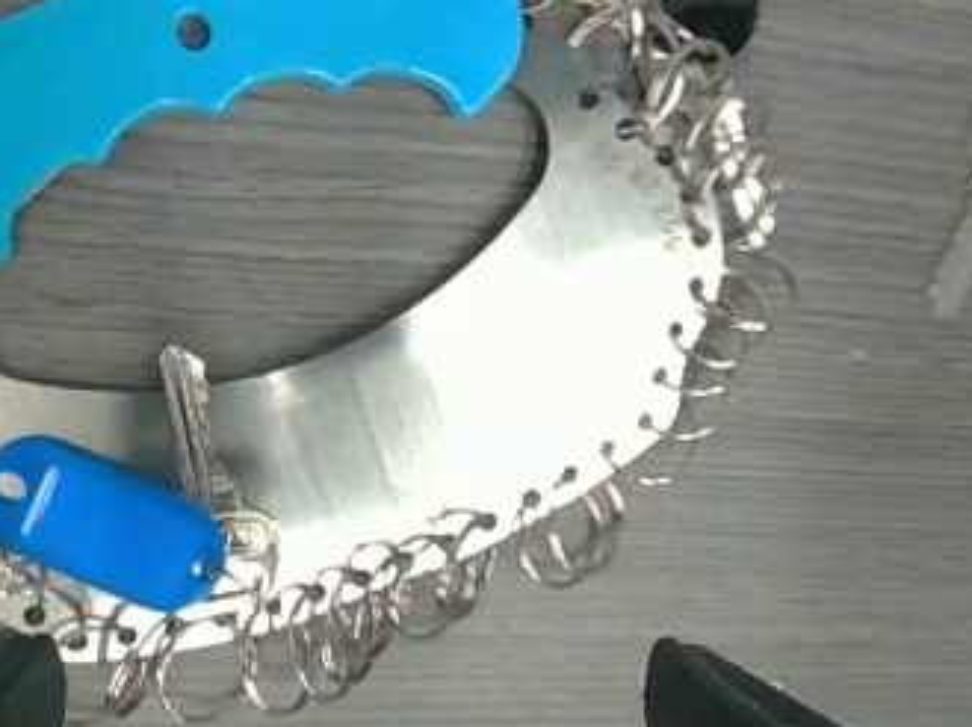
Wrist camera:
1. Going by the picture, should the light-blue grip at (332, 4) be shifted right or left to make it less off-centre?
right
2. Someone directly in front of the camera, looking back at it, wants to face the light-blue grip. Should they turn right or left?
right
